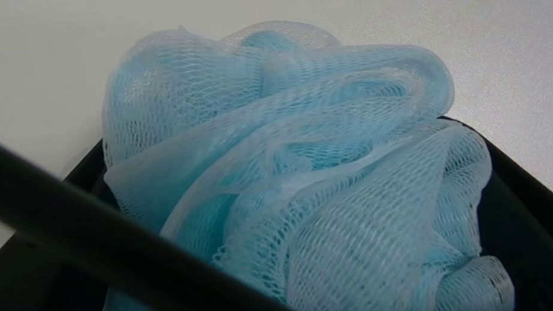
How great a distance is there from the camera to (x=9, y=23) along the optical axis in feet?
0.589

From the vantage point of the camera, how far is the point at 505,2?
186 mm

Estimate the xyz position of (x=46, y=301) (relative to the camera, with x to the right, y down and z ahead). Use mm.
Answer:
(-37, 24, 61)

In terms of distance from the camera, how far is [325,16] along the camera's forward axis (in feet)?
0.602

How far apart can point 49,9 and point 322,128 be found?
169 millimetres

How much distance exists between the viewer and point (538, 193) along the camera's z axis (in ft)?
0.292

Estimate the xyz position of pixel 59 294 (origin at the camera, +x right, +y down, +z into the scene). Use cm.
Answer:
(-3.7, 2.4, 6.5)

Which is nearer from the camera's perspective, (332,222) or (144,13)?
(332,222)

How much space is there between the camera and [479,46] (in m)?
0.184

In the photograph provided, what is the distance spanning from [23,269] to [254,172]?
0.045 meters

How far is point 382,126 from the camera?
3.34 inches

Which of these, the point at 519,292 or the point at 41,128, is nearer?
the point at 519,292

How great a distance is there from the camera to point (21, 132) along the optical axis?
176 mm

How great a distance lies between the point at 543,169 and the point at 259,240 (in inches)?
6.54

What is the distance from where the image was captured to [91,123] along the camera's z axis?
0.177 metres

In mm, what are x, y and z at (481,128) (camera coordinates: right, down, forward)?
(94, -13, 181)

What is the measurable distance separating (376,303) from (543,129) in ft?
0.525

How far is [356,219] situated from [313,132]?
0.066 feet

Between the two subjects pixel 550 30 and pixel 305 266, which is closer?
pixel 305 266

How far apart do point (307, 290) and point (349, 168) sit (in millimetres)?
25

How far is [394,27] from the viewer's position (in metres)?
0.184
